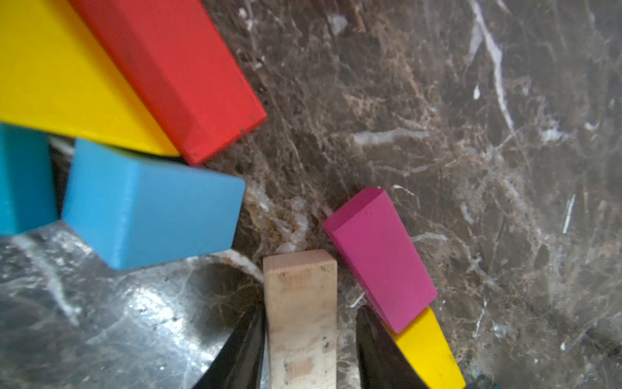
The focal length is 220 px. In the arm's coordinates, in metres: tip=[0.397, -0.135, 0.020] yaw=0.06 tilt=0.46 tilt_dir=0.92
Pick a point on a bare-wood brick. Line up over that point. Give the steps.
Bare-wood brick: at (301, 317)
Where the gripper would land: (308, 317)
Gap right in the image ≈ -0.005 m
Gap up in the image ≈ 0.004 m
Image right, in the arm's axes = (cos(yaw), sin(yaw)) = (cos(0.06), sin(0.06)) = (0.998, 0.060)
Image up, in the arm's axes = (-sin(yaw), cos(yaw)) = (-0.060, 0.998)
Move = gap right * image right + gap up * image up = -0.005 * (0.998, 0.060) + 0.004 * (-0.060, 0.998) = (-0.005, 0.004) m
New position = tip + move = (0.397, -0.135) + (-0.005, 0.004) = (0.392, -0.131) m
Length of the move = sqrt((-0.005)^2 + 0.004^2) = 0.006 m
Lined up already (within 0.02 m)? 0.006 < 0.02, so yes
